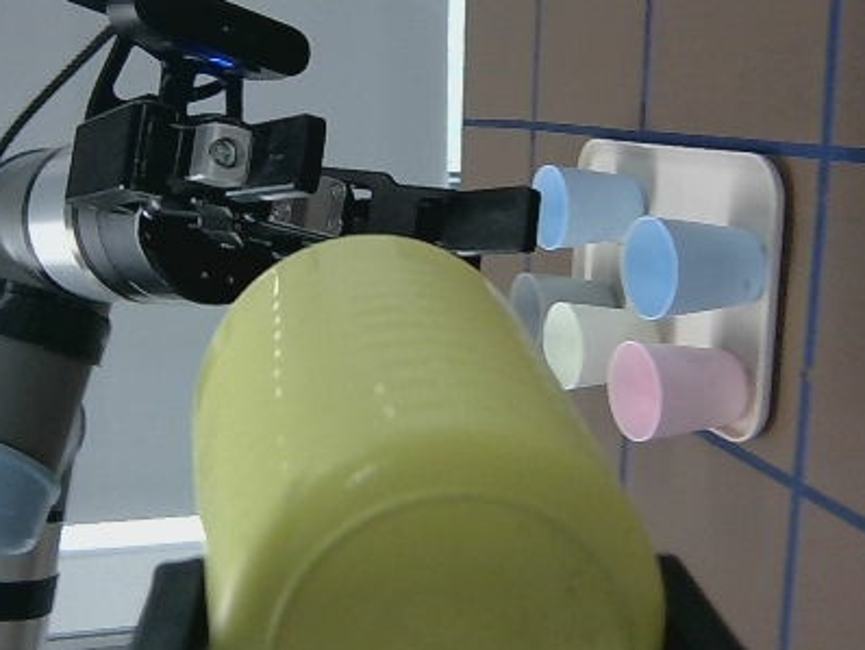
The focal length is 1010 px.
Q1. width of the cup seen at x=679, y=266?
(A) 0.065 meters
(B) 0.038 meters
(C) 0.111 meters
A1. (A)

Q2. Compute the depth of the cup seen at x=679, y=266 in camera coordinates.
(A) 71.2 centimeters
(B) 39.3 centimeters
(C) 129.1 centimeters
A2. (A)

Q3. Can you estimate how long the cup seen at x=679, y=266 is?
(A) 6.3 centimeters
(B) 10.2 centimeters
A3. (B)

